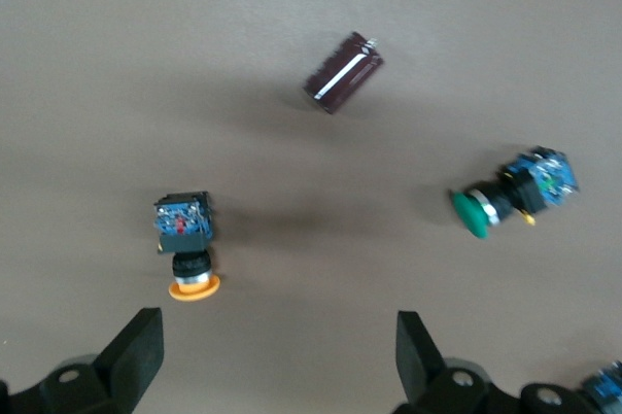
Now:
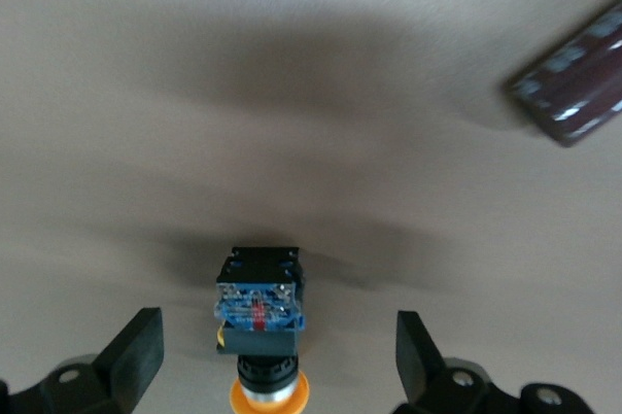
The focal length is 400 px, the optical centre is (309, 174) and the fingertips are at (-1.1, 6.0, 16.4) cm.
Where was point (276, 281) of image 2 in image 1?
[187, 202]
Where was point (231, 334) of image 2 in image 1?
[164, 239]
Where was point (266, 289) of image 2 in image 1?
[182, 208]
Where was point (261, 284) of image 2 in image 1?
[178, 204]
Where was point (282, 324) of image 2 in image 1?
[193, 229]
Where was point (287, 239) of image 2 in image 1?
[199, 185]
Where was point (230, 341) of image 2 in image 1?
[164, 245]
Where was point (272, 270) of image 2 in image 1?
[187, 198]
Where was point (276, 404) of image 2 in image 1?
[196, 286]
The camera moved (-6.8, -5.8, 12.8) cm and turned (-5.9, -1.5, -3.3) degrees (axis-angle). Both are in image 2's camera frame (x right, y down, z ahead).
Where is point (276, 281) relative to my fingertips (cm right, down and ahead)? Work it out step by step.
In image 1: (187, 202)
Lens distortion: small
Without the rotation = (187, 202) rotated by (5.9, 1.5, 3.3) degrees = (198, 154)
Parallax in y = 154 - 281 = -127 px
Pixels from centre = 154 - 174 = -20 px
Depth = (focal length * move down - pixels from centre * move ahead) / parallax = (400 * (-5.8) - (-20) * 12.8) / (-127) = (-2320 - (-256)) / (-127) = -2064 / (-127) = 16.3 cm
Right of the camera = (x - centre x) * depth / focal length = (276 - 309) * 16.3 / 400 = -1.3 cm
Down from the camera = (y - centre y) * depth / focal length = (281 - 174) * 16.3 / 400 = 4.4 cm
Offset = (right, down, depth) - fingertips = (-1.3, 4.4, 16.3) - (-1.1, 6.0, 16.4) = (-0.2, -1.6, -0.1) cm
Would closing now pinch that exact spot? maybe
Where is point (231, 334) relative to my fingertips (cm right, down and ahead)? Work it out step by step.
In image 1: (164, 239)
Lens distortion: small
Without the rotation = (164, 239) rotated by (5.9, 1.5, 3.3) degrees = (175, 189)
Parallax in y = 189 - 334 = -145 px
Pixels from centre = 189 - 174 = 15 px
Depth = (focal length * move down - pixels from centre * move ahead) / parallax = (400 * (-5.8) - 15 * 12.8) / (-145) = (-2320 - 192) / (-145) = -2512 / (-145) = 17.3 cm
Right of the camera = (x - centre x) * depth / focal length = (231 - 309) * 17.3 / 400 = -3.4 cm
Down from the camera = (y - centre y) * depth / focal length = (334 - 174) * 17.3 / 400 = 6.9 cm
Offset = (right, down, depth) - fingertips = (-3.4, 6.9, 17.3) - (-1.1, 6.0, 16.4) = (-2.3, 0.9, 0.9) cm
Would closing now pinch that exact spot? maybe
